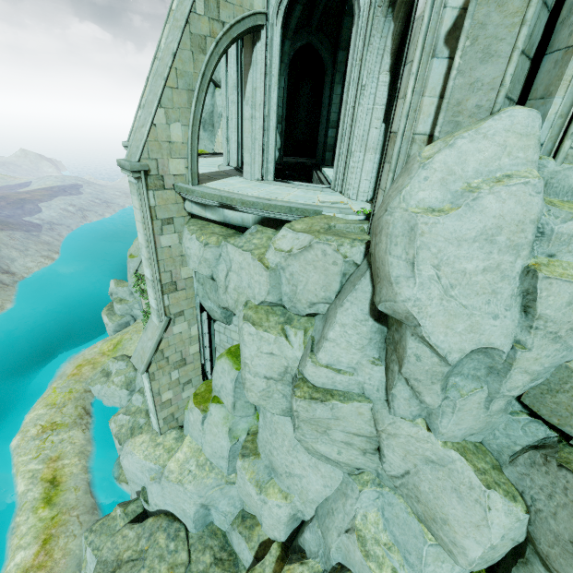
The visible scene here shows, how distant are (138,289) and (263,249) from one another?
12484mm

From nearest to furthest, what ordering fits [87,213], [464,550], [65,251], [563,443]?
1. [563,443]
2. [464,550]
3. [65,251]
4. [87,213]

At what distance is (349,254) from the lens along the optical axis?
17.8 ft

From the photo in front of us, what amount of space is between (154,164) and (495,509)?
9845 mm

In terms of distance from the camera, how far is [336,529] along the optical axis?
21.8ft

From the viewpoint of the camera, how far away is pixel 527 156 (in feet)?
10.9

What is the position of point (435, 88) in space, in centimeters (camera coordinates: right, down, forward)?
(217, -289, 429)

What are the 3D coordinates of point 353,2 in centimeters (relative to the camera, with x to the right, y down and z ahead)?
(178, -750, 780)

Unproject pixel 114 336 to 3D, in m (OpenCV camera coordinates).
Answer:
(-14.10, 4.11, 24.39)

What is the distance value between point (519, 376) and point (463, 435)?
53.8 inches

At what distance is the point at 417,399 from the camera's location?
14.4 ft

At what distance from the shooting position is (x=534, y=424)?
4.15 meters

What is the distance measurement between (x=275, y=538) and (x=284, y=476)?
2514 mm

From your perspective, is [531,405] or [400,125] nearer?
[531,405]

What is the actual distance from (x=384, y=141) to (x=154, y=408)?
1186cm

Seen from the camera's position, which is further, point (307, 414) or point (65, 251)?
point (65, 251)

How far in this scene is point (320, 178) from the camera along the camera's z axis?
13896 mm

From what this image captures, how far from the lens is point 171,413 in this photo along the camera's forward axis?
1190 cm

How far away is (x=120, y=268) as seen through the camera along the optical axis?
138 feet

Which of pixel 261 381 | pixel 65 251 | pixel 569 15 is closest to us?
pixel 569 15

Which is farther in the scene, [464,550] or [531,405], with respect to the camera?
[464,550]

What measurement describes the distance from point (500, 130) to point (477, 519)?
5.19m

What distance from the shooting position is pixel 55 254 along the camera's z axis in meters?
38.7
